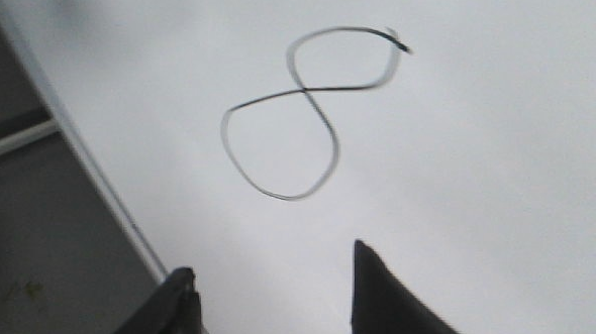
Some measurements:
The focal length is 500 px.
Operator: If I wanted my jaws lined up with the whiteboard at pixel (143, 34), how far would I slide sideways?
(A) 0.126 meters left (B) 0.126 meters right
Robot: (A)
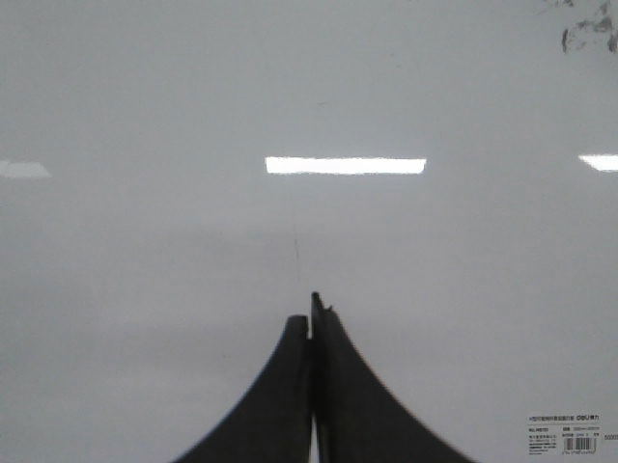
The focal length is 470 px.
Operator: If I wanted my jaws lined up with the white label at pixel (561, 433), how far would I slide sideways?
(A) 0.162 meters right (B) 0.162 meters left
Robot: (A)
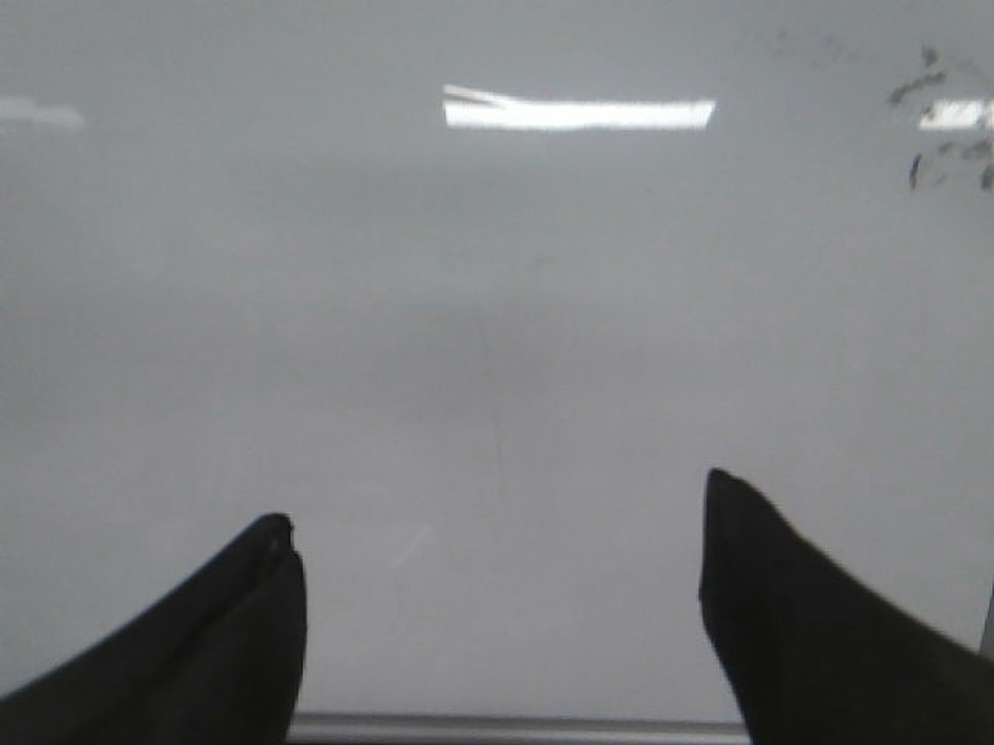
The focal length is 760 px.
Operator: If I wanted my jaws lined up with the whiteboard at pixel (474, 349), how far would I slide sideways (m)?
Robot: 0.013 meters left
